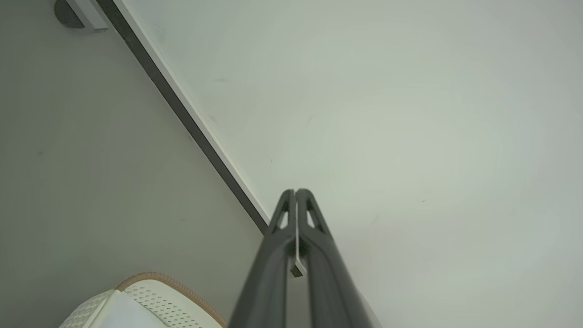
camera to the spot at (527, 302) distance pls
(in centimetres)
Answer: 91.8 centimetres
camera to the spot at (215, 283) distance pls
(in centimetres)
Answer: 63.5 centimetres
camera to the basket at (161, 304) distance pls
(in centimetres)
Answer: 41.0 centimetres
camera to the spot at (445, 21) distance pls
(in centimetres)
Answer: 53.7 centimetres
